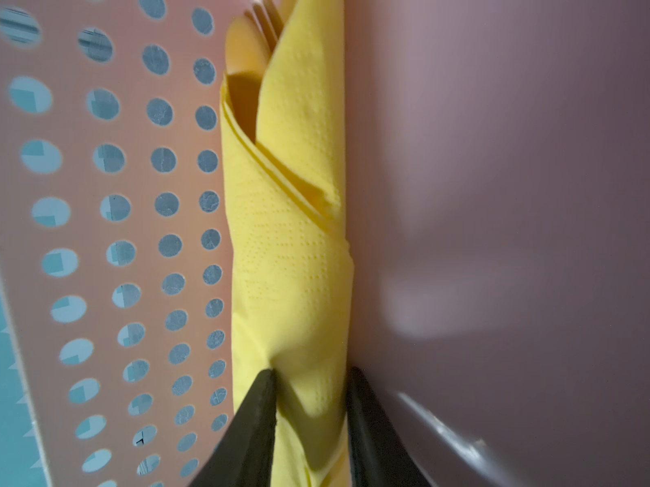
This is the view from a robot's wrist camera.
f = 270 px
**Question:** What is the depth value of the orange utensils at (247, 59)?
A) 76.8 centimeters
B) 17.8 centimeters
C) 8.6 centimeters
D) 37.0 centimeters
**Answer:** C

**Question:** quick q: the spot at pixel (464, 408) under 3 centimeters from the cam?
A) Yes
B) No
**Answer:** B

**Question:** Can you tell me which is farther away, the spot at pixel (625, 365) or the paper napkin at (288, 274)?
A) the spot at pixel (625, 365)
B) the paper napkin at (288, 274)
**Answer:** B

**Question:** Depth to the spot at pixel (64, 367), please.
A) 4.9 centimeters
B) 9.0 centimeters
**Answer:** B

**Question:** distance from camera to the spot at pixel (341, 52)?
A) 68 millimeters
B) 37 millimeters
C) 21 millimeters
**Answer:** A

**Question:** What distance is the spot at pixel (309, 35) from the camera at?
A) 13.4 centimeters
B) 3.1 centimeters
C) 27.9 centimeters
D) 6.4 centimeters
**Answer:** D

